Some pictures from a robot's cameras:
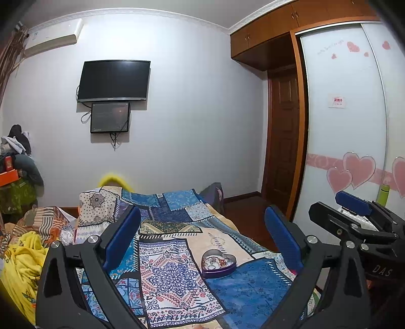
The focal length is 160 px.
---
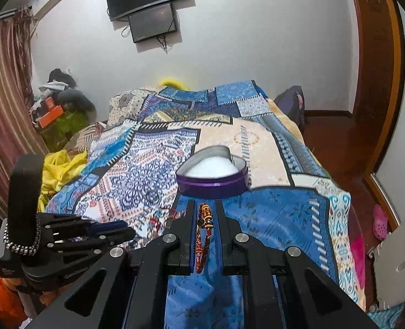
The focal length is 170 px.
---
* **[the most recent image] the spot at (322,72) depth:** 4 feet.
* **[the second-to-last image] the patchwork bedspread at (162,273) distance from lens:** 1 foot.
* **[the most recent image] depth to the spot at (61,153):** 2 feet.
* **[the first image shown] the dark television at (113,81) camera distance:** 4 feet.
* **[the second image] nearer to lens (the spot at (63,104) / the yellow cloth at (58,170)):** The yellow cloth at (58,170).
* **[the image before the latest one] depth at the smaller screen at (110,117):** 4 feet.
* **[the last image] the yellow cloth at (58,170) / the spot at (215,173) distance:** 2 feet.
